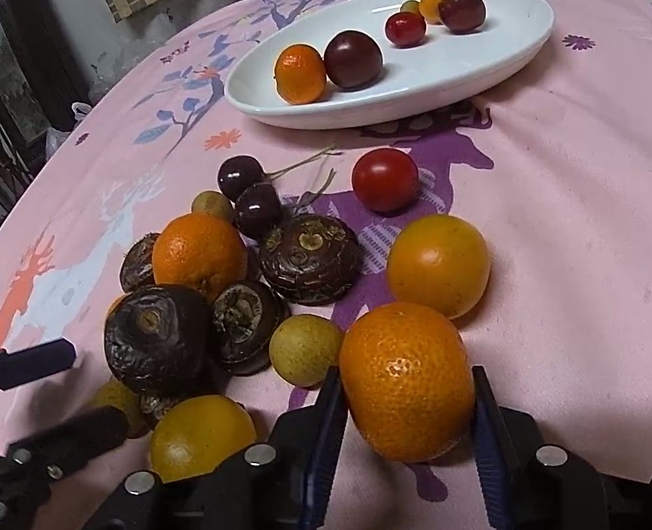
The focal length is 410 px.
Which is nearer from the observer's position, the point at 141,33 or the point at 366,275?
the point at 366,275

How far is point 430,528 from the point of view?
102 millimetres

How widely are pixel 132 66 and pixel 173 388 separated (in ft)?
4.141

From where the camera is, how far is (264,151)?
269mm

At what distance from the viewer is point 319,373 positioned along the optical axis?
13.8 cm

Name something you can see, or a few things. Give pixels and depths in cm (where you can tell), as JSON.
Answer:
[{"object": "red tomato", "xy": [385, 180], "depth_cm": 18.0}, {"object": "white oval plate", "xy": [499, 47]}]

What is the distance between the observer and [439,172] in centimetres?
19.7

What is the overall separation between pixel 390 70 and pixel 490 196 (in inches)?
6.15

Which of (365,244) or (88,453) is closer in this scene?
(88,453)

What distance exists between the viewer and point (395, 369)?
3.85 inches

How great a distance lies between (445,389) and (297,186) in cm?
16.1

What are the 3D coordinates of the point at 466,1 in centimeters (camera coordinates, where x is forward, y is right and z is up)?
(26.4, 10.0, 21.1)

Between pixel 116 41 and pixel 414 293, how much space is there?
5.418 ft

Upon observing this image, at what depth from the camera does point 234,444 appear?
0.121m

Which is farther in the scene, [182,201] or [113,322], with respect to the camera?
[182,201]

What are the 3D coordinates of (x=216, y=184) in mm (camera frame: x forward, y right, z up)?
(265, -75, 53)

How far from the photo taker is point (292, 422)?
0.312ft

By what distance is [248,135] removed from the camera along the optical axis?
0.295 metres
